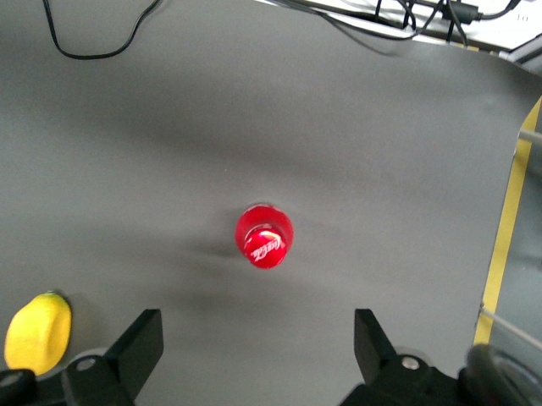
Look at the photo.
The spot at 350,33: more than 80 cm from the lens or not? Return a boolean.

False

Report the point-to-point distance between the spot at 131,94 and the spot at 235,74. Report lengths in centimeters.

Roughly 12.3 cm

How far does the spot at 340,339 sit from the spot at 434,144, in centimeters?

Roughly 26.8 cm

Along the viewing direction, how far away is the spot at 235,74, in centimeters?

Roughly 38.4 cm

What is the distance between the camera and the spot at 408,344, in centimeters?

Roughly 40.5 cm

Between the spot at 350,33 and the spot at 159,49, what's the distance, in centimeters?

Roughly 22.7 cm

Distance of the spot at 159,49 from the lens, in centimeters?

Roughly 37.7 cm

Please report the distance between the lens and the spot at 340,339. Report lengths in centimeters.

Roughly 39.9 cm

